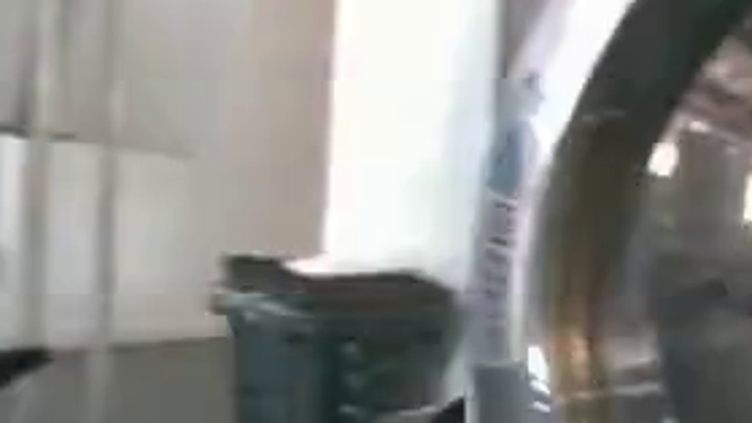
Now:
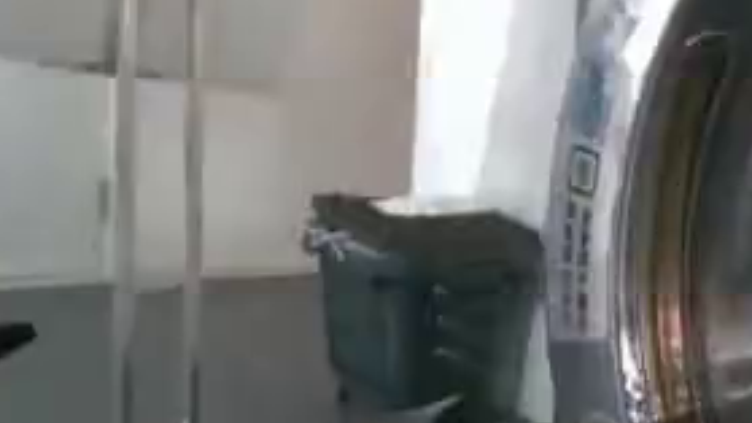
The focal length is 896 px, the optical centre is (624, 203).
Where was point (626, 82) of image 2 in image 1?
[538, 147]
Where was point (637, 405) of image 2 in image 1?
out of view
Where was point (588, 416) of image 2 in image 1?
out of view
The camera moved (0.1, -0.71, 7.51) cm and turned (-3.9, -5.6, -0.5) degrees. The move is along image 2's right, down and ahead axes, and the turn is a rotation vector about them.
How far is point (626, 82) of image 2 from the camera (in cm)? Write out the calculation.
In image 1: (538, 147)
Lens distortion: small
Corrected for the turn = (538, 147) rotated by (3.9, 5.6, 0.5) degrees = (626, 85)
Shift in y = 85 - 82 = 3 px, too small to triangulate
Depth ≈ 40.8 cm
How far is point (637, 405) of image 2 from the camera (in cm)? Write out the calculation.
In image 1: out of view, so can't triangulate
Depth ≈ 42.1 cm
